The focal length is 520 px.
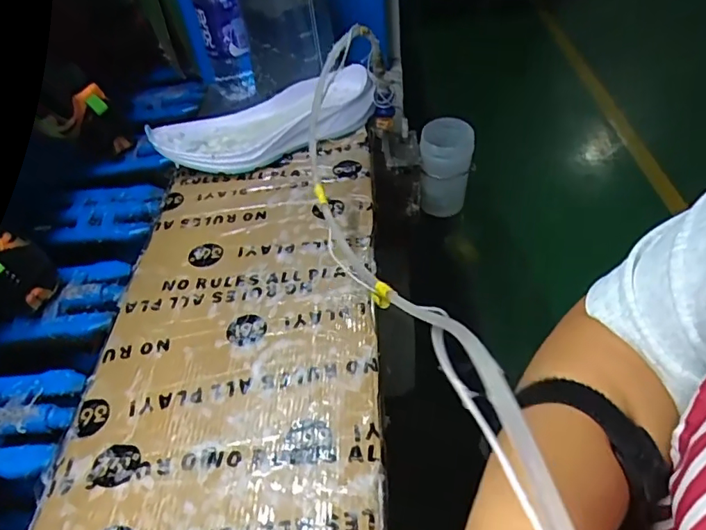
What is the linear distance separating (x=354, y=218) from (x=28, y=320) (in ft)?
1.142

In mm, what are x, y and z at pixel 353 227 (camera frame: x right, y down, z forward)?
(0, -37, 522)

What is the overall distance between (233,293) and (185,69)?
50.7 cm

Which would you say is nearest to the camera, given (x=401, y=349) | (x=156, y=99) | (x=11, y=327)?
(x=11, y=327)

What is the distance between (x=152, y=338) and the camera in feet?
1.468

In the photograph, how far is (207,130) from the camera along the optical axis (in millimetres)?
633

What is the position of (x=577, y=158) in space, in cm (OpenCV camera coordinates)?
(85.8, -40.4, 199.5)

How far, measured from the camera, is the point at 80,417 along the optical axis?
400mm

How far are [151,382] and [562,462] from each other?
0.316 m

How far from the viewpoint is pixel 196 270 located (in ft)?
1.646

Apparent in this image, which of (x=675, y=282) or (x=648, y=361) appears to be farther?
(x=648, y=361)

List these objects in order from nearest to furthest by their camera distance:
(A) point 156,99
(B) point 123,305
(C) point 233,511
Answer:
(C) point 233,511, (B) point 123,305, (A) point 156,99

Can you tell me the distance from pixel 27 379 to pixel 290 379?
0.262 meters

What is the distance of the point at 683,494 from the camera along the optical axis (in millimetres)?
194

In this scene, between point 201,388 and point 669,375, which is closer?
point 669,375

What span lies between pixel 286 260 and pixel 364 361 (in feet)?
0.459

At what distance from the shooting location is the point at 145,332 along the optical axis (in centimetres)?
45.3

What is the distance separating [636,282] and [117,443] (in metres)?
0.358

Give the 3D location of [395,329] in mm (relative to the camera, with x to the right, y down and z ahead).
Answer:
(86, 131, 1067)

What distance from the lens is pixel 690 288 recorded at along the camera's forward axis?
0.230 meters

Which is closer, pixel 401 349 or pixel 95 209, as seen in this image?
pixel 95 209

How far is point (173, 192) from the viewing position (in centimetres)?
59.4

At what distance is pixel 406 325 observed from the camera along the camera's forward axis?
1.054 meters
